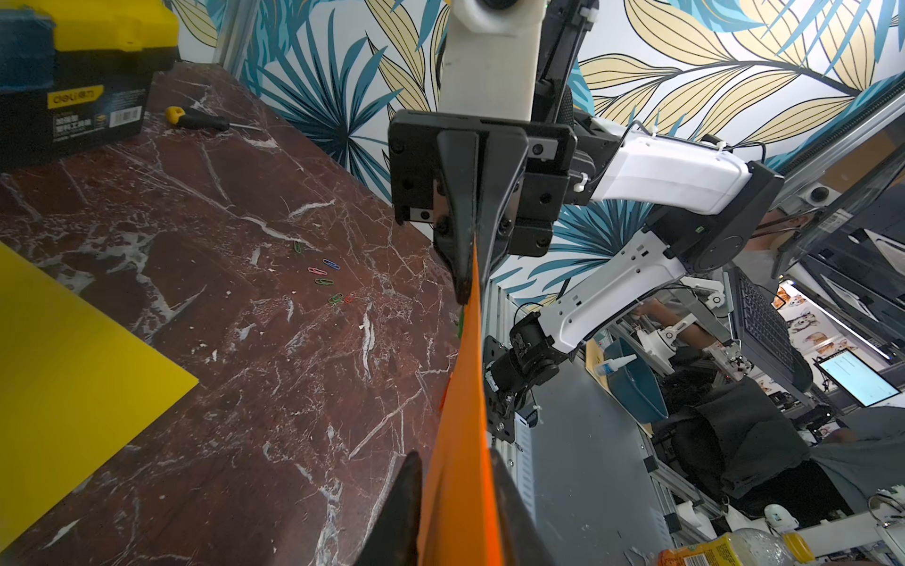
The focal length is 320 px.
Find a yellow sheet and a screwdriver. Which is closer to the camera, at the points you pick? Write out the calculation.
Yellow sheet: at (89, 384), depth ~ 25.1 cm
Screwdriver: at (190, 119), depth ~ 47.4 cm
Depths: 25.1 < 47.4
Answer: yellow sheet
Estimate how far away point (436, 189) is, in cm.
17.1
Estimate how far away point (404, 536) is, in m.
0.064
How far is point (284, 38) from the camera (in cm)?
64.7
